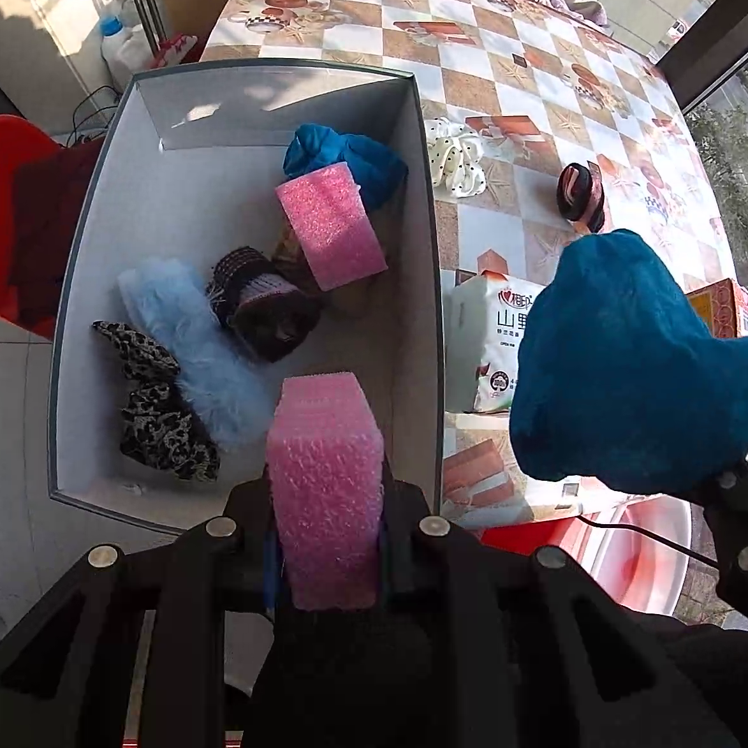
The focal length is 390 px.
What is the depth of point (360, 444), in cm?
7.4
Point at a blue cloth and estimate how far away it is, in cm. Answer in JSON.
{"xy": [379, 170], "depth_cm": 24.5}
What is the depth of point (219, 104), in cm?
25.3
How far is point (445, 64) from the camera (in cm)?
33.9
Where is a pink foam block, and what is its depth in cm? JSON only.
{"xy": [326, 444], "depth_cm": 7.4}
